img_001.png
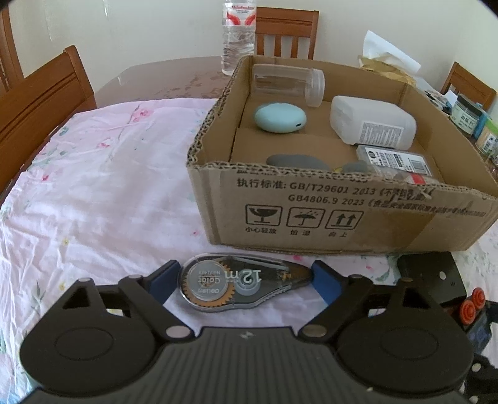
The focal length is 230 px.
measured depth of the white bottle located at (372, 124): 0.189 metres
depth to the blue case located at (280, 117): 0.216 metres
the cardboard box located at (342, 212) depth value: 0.122 metres
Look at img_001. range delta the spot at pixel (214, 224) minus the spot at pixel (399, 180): 0.041 metres
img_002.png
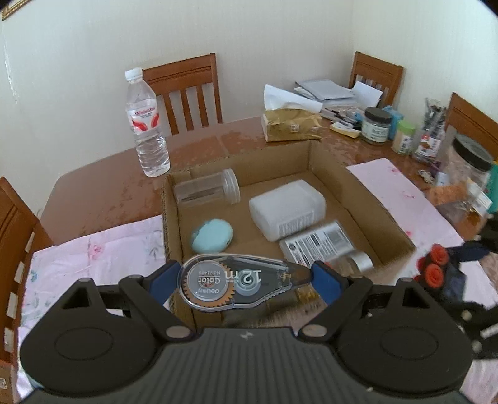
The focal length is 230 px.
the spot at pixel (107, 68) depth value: 0.826 metres
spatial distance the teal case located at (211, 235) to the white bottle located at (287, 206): 0.099 metres
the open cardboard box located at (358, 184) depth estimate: 0.284 metres
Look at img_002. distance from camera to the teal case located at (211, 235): 0.285 metres
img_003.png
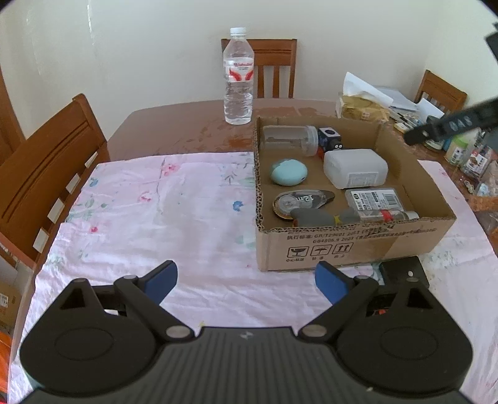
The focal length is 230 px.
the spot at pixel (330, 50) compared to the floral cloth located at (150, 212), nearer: The floral cloth located at (150, 212)
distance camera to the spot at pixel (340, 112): 0.509 metres
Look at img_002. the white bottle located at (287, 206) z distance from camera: 0.283 metres
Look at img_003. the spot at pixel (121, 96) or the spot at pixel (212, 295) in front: The spot at pixel (212, 295)
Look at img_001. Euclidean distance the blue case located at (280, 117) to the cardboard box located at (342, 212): 0.132 metres
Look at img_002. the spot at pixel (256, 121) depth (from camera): 0.602 metres
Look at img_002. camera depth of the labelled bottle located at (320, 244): 0.273 metres
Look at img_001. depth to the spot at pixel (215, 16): 0.847 metres
